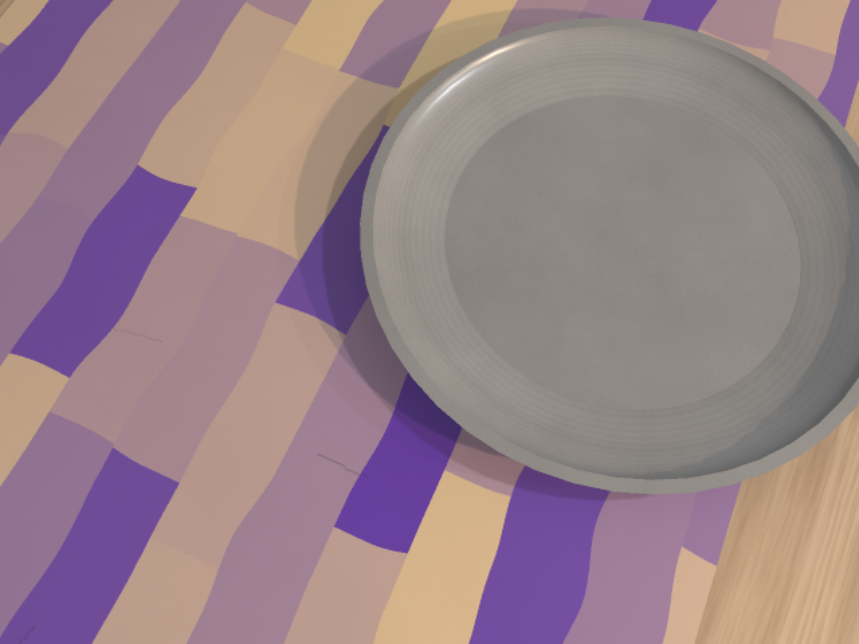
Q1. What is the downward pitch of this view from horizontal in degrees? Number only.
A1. 67

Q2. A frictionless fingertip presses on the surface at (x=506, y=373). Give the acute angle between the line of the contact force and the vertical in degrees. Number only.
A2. 14

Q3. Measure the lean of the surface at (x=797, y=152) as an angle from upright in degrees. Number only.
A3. 72

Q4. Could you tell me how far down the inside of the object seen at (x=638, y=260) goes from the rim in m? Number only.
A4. 0.010

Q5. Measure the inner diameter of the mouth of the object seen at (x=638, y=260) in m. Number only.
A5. 0.174

